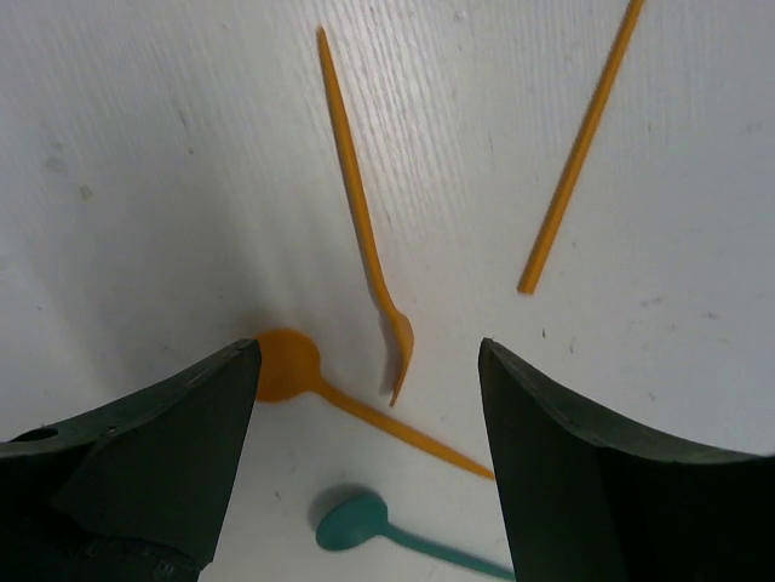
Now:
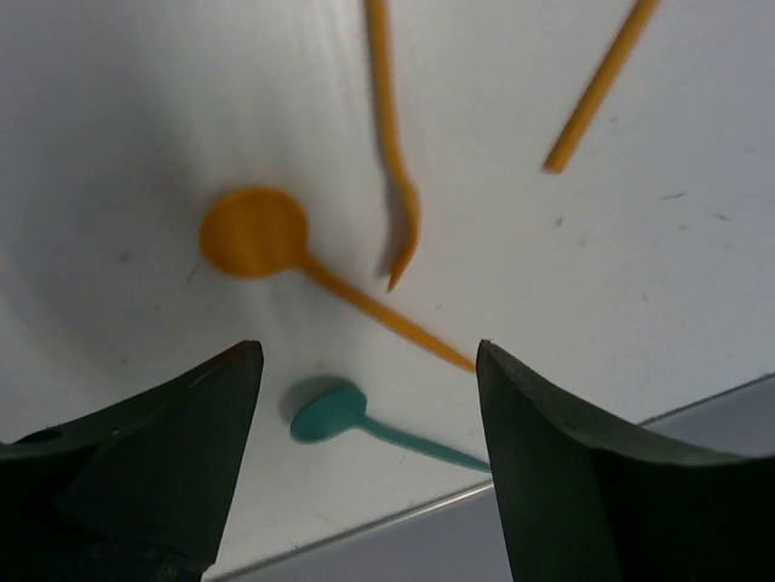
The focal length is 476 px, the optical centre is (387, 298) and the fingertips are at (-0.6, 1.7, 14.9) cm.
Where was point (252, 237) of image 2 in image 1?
[273, 370]
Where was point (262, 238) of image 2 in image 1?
[281, 370]
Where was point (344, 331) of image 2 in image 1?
[360, 444]
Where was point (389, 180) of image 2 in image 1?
[380, 314]
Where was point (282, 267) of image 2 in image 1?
[301, 391]
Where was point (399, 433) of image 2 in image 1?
[425, 542]
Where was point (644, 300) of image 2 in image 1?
[652, 399]
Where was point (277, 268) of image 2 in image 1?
[296, 392]
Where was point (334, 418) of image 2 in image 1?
[359, 526]
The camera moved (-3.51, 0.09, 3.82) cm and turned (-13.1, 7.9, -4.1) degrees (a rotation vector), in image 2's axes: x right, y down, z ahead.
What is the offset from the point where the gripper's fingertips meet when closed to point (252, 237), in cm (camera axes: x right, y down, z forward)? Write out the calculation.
In image 1: (273, 370)
Lens distortion: small
Corrected for the turn = (273, 370) rotated by (13.1, -7.9, 4.1) degrees = (200, 250)
Shift in x = 200 − 252 = -52 px
Pixels from centre = 200 − 387 = -187 px
Depth = (focal length × move right − pixels from centre × move ahead) / shift = (476 × (-3.51) − (-187) × 3.82) / (-52) = (-1670.76 − (-714.34)) / (-52) = -956.42 / (-52) = 18.4 cm
Right of the camera = (x − centre x) × depth / focal length = (252 − 387) × 18.4 / 476 = -5.2 cm
Down from the camera = (y − centre y) × depth / focal length = (237 − 298) × 18.4 / 476 = -2.4 cm
From the fingertips = (right, down, depth) − fingertips = (-5.2, -2.4, 18.4) − (-0.6, 1.7, 14.9) = (-4.6, -4.1, 3.5) cm
Between the fingers? no
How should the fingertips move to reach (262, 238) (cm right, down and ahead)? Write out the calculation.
In image 1: (281, 370)
Lens distortion: small
Corrected for the turn = (281, 370) rotated by (13.1, -7.9, 4.1) degrees = (209, 251)
Shift in x = 209 − 262 = -53 px
Pixels from centre = 209 − 387 = -178 px
Depth = (focal length × move right − pixels from centre × move ahead) / shift = (476 × (-3.51) − (-178) × 3.82) / (-53) = (-1670.76 − (-679.96)) / (-53) = -990.8 / (-53) = 18.7 cm
Right of the camera = (x − centre x) × depth / focal length = (262 − 387) × 18.7 / 476 = -4.9 cm
Down from the camera = (y − centre y) × depth / focal length = (238 − 298) × 18.7 / 476 = -2.4 cm
From the fingertips = (right, down, depth) − fingertips = (-4.9, -2.4, 18.7) − (-0.6, 1.7, 14.9) = (-4.3, -4.1, 3.8) cm
Between the fingers? no
